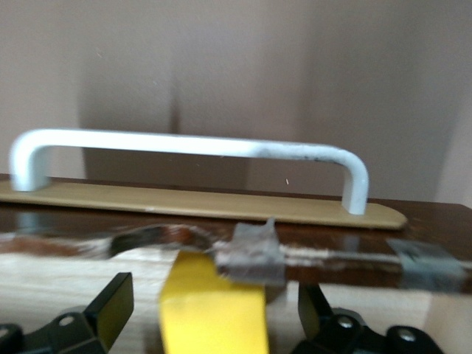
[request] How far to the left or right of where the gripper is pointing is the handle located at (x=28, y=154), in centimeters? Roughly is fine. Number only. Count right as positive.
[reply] -9
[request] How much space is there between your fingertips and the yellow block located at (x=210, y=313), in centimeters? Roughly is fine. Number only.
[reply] 3
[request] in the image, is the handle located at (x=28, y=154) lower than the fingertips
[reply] no
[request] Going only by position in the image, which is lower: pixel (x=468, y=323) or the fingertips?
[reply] pixel (x=468, y=323)
